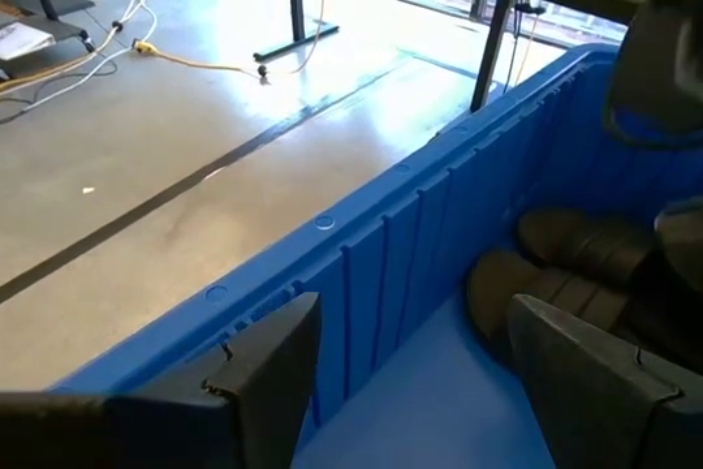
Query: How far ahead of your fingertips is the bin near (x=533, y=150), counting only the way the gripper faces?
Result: 29.5 cm.
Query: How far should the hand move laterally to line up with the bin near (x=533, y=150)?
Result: 13.0 cm right.
